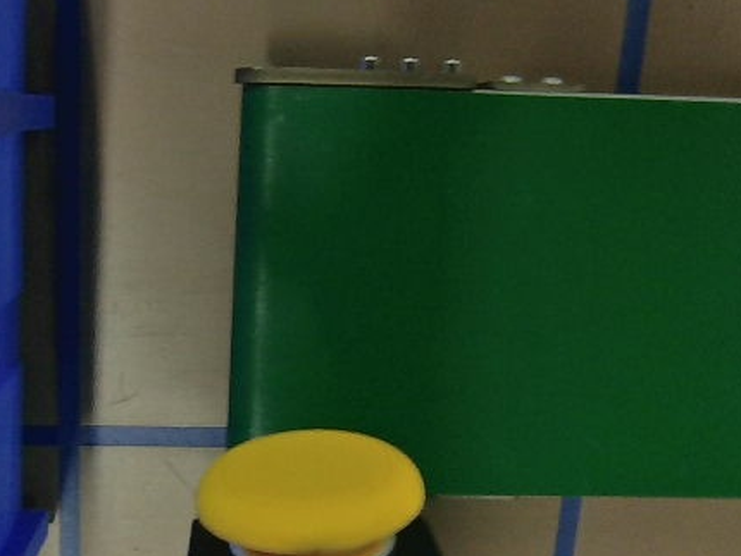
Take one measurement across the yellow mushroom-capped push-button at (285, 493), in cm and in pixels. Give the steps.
Real size ≈ 4.3 cm
Opposite edges: (199, 493), (424, 493)
Size in pixels = 424 - 199 = 225 px
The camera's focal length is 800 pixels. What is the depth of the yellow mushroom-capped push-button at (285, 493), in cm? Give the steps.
Depth = focal length * real size / size in pixels = 800 * 4.3 / 225 = 15.3 cm
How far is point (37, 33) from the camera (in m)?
0.329
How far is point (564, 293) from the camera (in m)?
0.285
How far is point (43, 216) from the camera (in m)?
0.343
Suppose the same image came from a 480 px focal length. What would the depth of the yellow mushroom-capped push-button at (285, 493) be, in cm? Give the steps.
Depth = focal length * real size / size in pixels = 480 * 4.3 / 225 = 9.2 cm
